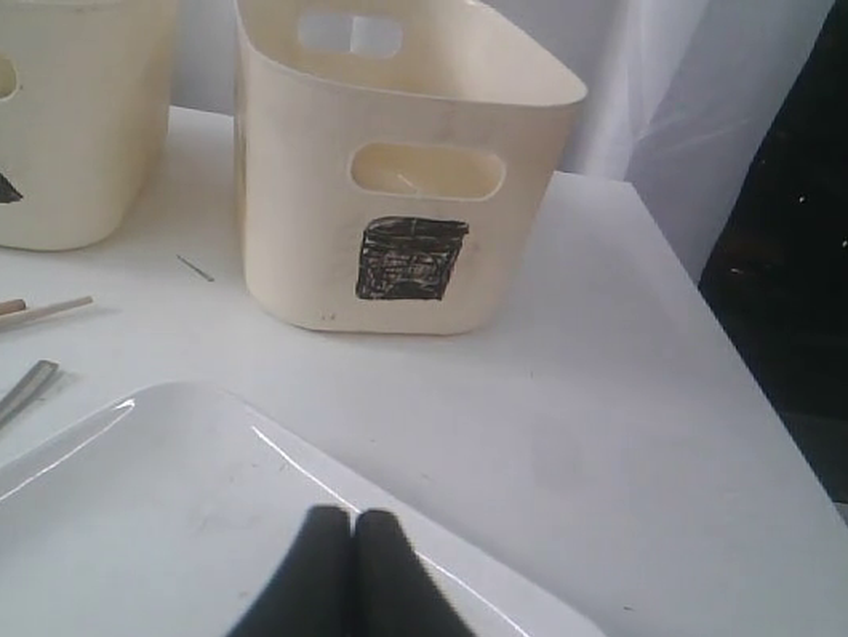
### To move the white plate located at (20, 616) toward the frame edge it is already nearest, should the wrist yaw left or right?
right

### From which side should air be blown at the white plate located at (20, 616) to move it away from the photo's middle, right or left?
right

